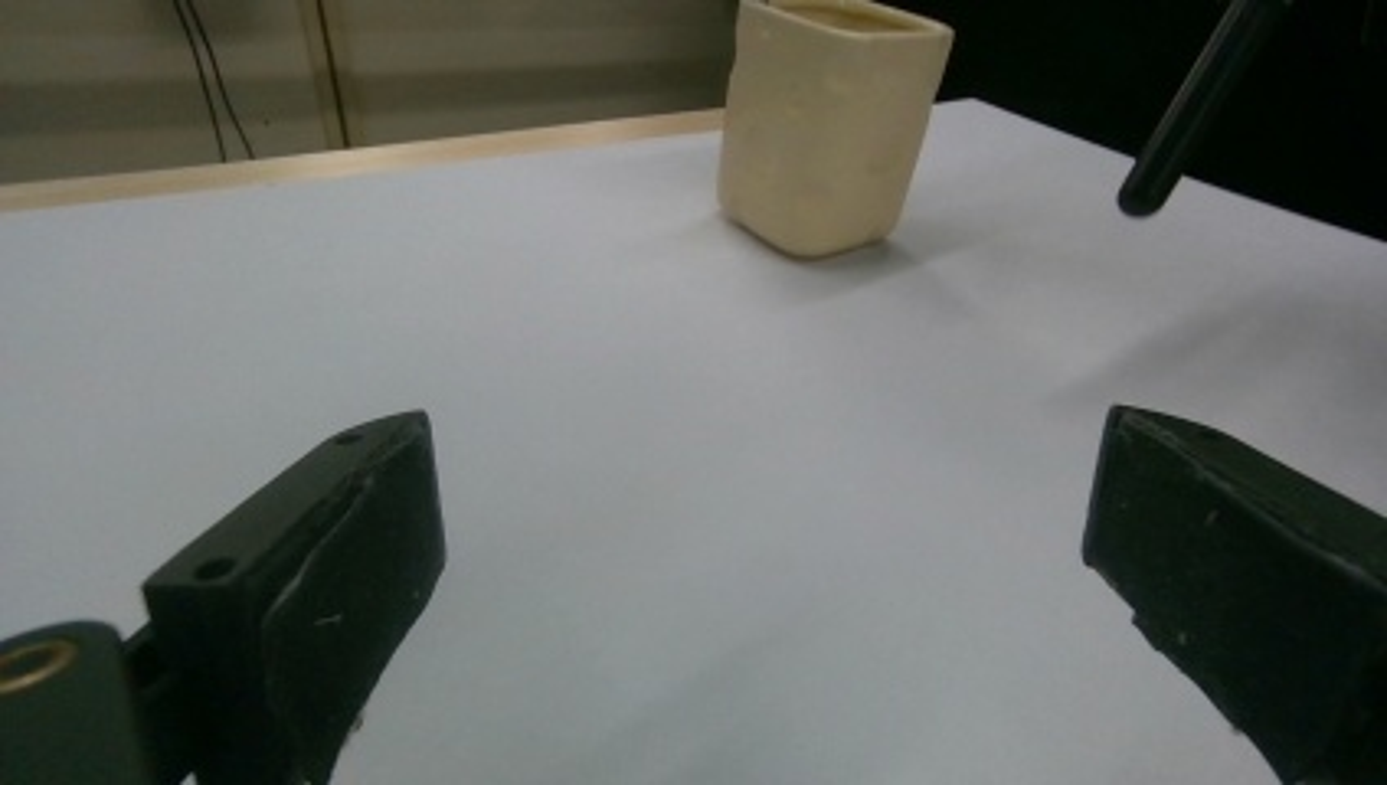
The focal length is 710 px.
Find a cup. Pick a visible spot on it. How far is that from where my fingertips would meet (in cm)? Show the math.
Where the fingertips would meet: at (755, 440), depth: about 11.4 cm
Cup: at (839, 63), depth: about 30.0 cm
Forward = object depth - fingertip depth = 30.0 - 11.4 = 18.6 cm
Right of the fingertips: about 5.2 cm
Down from the fingertips: about -14.7 cm
Distance = sqrt(forward^2 + right^2 + down^2) = sqrt(18.6^2 + 5.2^2 + (-14.7)^2) = 24.3 cm
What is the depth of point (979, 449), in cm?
26.0
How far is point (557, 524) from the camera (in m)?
0.21
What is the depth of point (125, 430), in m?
0.22
